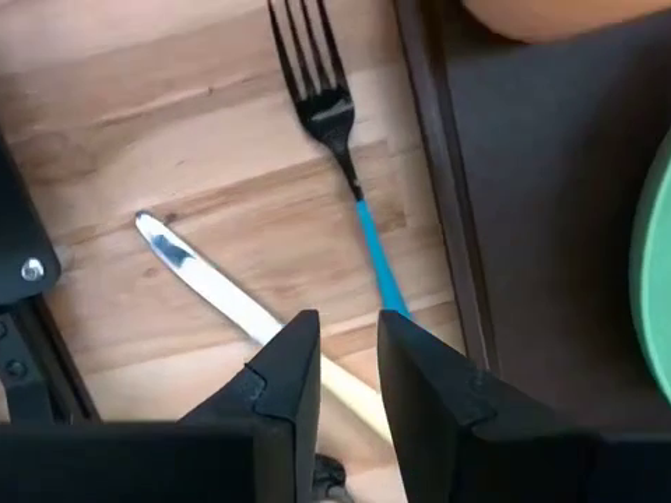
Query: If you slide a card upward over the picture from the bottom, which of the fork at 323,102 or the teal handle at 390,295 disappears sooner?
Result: the teal handle
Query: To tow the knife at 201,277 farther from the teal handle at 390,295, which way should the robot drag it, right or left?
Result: left
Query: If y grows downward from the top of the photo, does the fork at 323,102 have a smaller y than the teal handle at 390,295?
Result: yes
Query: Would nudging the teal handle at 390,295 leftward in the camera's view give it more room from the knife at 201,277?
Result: no
